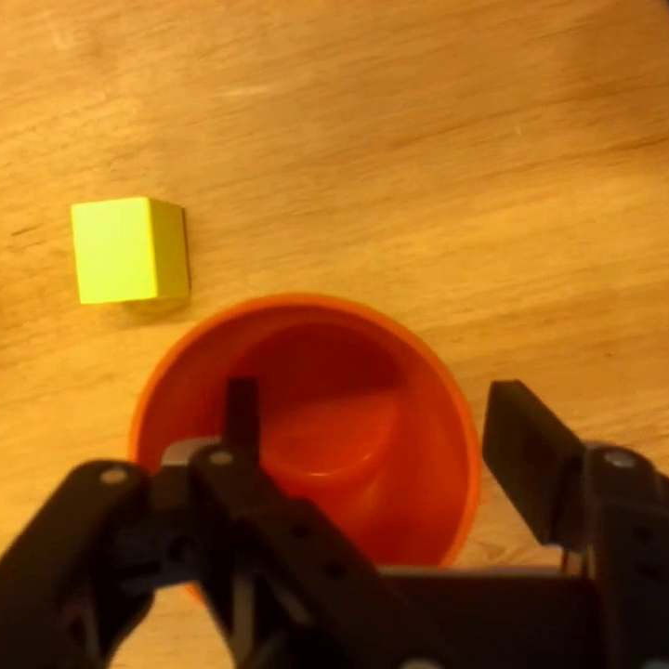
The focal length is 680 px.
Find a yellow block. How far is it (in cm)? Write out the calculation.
Position in the image: (116, 250)
Opposite edges: (74, 258), (186, 249)
Span in the image = sqrt((186 - 74)^2 + (258 - 249)^2) = 112 px
Actual span: about 4.0 cm
Distance from the camera = focal length * actual span / span in the image = 680 * 4.0 / 112 = 24.3 cm
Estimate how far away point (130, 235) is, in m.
0.230
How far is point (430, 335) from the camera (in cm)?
24.7
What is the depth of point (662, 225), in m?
0.233
